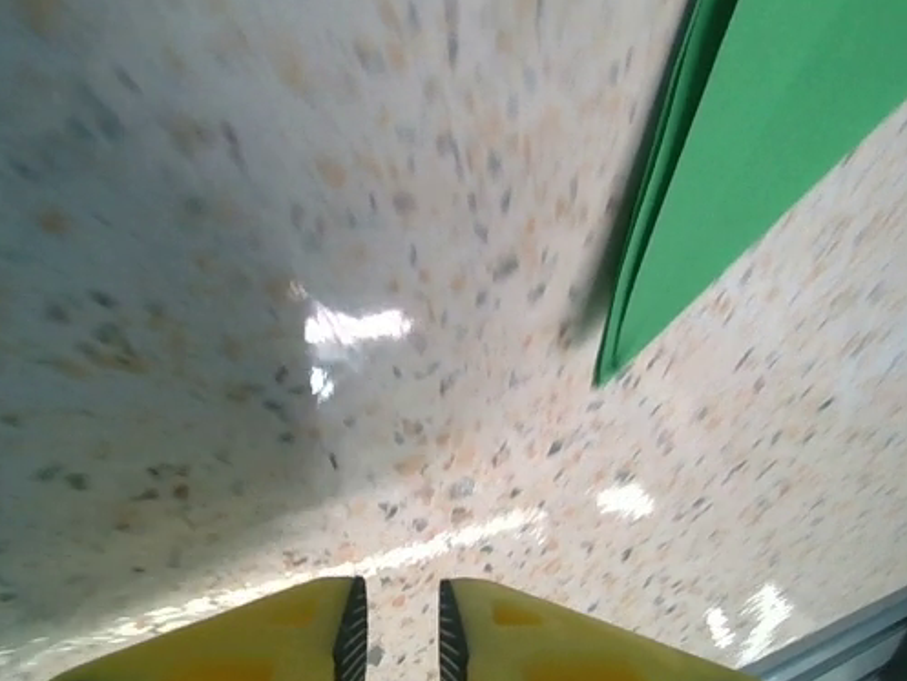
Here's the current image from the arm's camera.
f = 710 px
Operator: How far ahead, along the approach direction, is the green paper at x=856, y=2 from the gripper fingers, in mm? A rough figure will do.
Robot: 61 mm.
Operator: Give me the side offset to the green paper, measured from the fingertips. [mm] A rough figure will do.
Robot: Right 73 mm.
Operator: For alignment with the green paper, how much vertical motion in the tool frame does the gripper need, in mm? A rough figure will do.
Robot: Up 71 mm.
